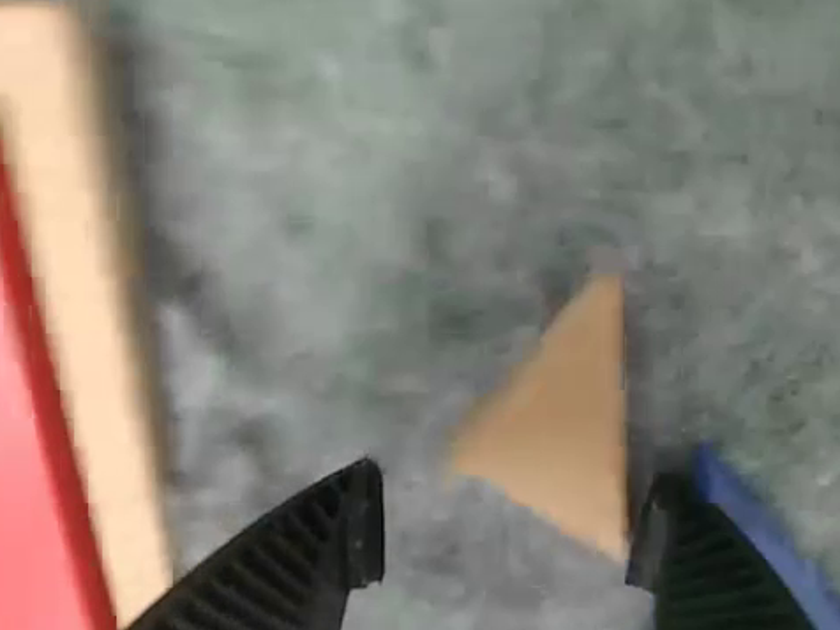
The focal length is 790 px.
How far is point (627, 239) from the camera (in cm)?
10.8
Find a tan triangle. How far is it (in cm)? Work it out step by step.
Pixel: (546, 440)
Endpoints: (467, 420), (624, 417)
Size in the image = sqrt((624 - 467)^2 + (420 - 417)^2) = 157 px
Real size: about 2.3 cm
Distance = focal length * real size / size in the image = 790 * 2.3 / 157 = 11.6 cm
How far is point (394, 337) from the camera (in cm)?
11.5
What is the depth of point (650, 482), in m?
0.125
